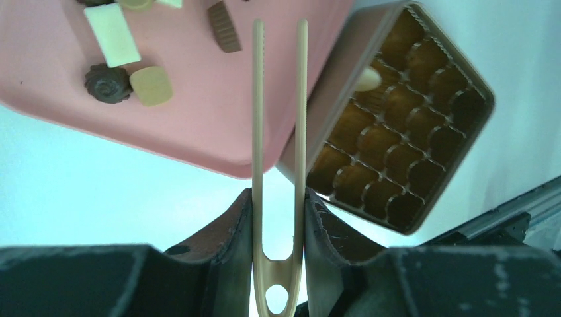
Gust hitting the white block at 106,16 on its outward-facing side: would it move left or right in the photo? right
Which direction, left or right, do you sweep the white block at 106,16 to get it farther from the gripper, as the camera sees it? left
